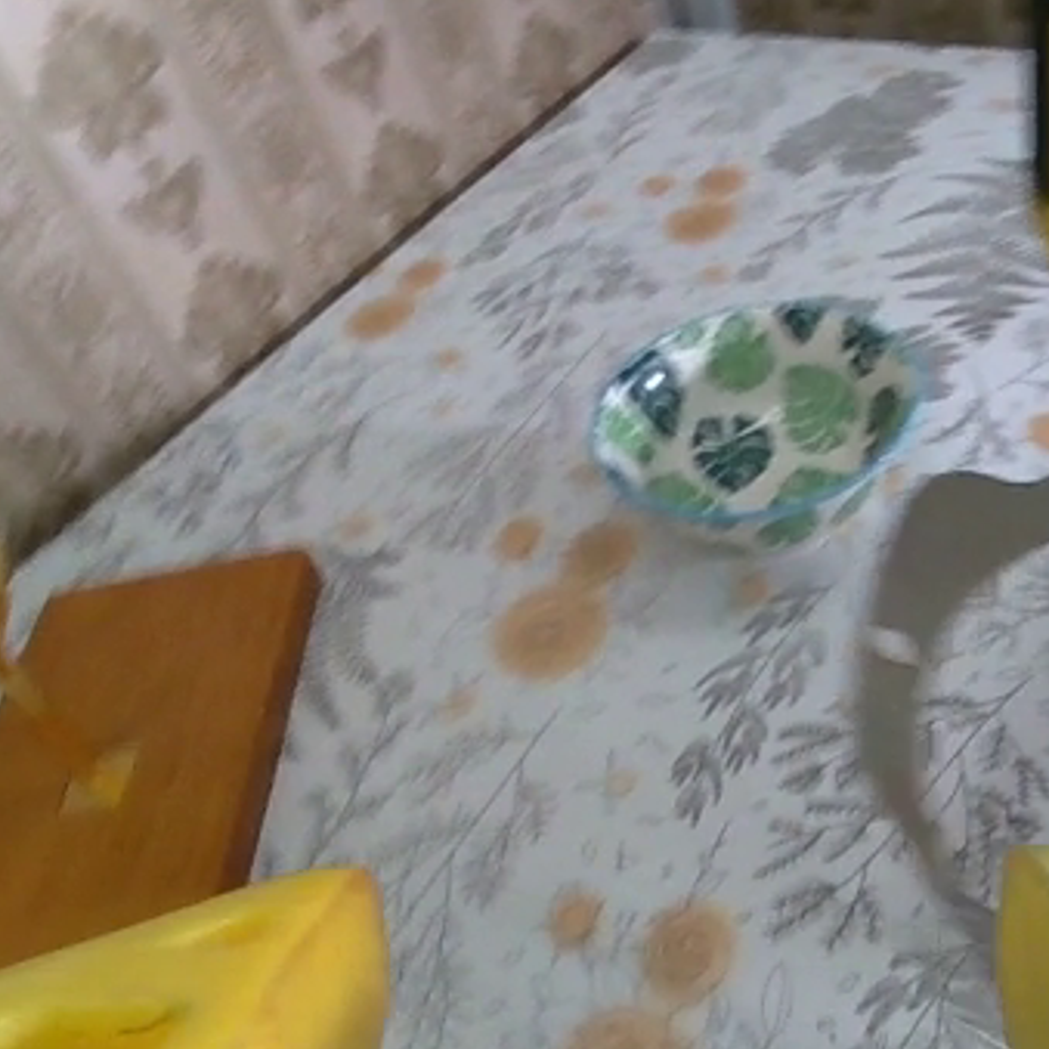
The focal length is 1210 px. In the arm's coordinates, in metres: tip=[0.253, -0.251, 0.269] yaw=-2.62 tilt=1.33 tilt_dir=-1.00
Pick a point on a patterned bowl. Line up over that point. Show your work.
Patterned bowl: at (753, 419)
Going straight down, the gripper lands: below the picture
Error right in the picture ≈ -0.019 m
Error up in the picture ≈ 0.351 m
Picture right, in the arm's axes = (cos(yaw), sin(yaw)) = (cos(-2.62), sin(-2.62)) = (-0.867, -0.498)
Picture up, in the arm's axes = (-sin(yaw), cos(yaw)) = (0.498, -0.867)
Move = error right * picture right + error up * picture up = -0.019 * (-0.867, -0.498) + 0.351 * (0.498, -0.867) = (0.191, -0.295) m
Target = tip + move = (0.253, -0.251) + (0.191, -0.295) = (0.444, -0.546) m
Distance to move = sqrt(0.191^2 + (-0.295)^2) = 0.351 m
Lined up already (within 0.02 m)? 0.351 >= 0.02, so no
